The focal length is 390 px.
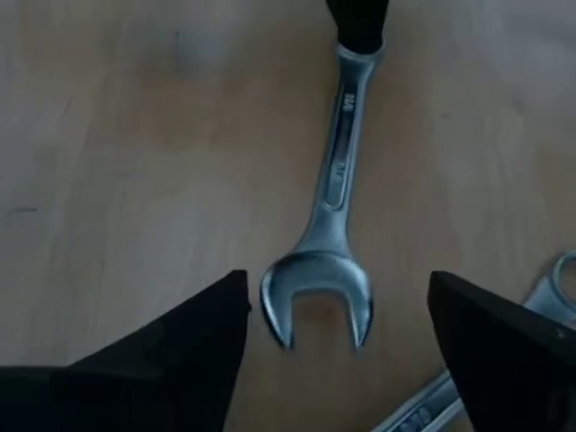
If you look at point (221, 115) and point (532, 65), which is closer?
point (221, 115)

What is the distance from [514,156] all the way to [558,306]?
0.061m

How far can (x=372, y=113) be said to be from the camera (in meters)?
0.154

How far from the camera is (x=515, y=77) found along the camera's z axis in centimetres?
17.1

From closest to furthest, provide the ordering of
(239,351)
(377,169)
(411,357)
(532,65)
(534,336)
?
(534,336) < (239,351) < (411,357) < (377,169) < (532,65)

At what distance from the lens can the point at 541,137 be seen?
6.22 inches

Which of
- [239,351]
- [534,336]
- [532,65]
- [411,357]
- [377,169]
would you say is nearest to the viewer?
[534,336]

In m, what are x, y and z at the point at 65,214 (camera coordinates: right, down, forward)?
(-0.071, -0.001, 0.126)

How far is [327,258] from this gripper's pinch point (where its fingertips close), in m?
0.010

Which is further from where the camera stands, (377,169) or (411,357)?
(377,169)

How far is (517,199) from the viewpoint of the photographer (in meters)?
0.144

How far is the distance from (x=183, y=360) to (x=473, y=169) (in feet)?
0.423

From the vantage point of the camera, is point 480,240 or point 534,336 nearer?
point 534,336

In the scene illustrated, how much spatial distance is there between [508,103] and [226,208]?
0.419 feet

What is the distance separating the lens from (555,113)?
6.47 inches

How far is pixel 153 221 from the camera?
0.418 ft

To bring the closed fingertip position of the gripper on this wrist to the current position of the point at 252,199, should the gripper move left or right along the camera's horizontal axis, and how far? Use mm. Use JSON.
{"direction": "left", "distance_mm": 26}

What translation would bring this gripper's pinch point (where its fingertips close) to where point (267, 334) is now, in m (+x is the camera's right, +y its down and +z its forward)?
(-0.021, 0.016, 0.008)

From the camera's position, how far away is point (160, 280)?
12.0cm

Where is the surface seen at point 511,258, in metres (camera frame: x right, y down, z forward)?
(0.079, 0.015, 0.134)

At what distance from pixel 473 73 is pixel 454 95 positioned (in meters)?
0.018

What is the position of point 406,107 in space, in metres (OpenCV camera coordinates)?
(0.048, -0.044, 0.157)

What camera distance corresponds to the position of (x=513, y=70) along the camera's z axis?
0.565 feet

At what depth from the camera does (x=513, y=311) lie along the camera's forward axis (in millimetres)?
77

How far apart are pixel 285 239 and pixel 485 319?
68 mm

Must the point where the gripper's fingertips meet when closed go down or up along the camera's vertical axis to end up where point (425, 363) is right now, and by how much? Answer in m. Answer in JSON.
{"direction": "down", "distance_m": 0.026}
